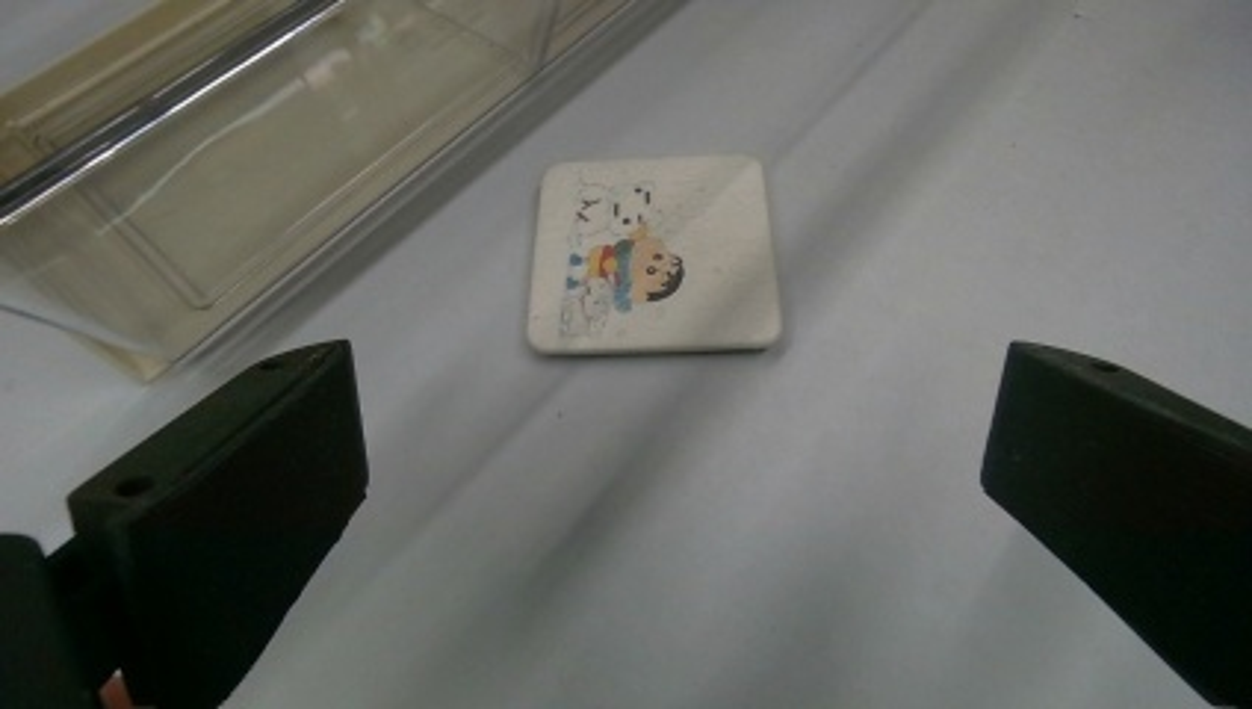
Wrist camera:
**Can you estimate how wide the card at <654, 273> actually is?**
5.9 centimetres

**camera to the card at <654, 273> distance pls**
15.5 centimetres

